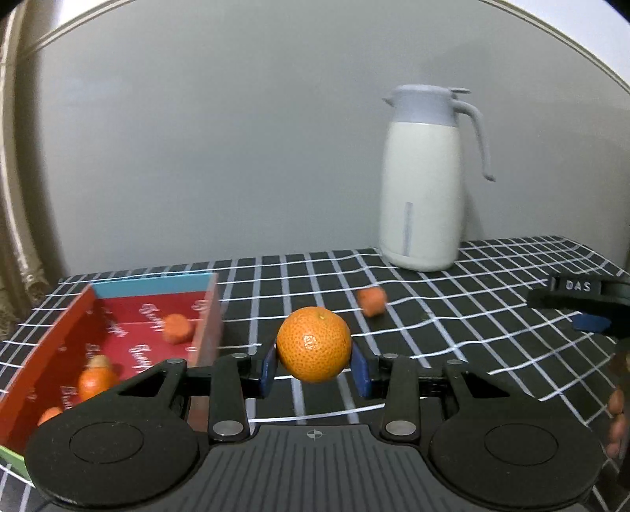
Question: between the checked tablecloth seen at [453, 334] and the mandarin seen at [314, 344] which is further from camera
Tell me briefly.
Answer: The checked tablecloth.

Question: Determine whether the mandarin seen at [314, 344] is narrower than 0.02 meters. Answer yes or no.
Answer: no

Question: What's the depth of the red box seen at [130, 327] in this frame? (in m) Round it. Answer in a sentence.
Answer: It's roughly 0.29 meters from the lens.

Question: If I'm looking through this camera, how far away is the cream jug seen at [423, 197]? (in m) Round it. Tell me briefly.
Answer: About 0.36 meters from the camera.

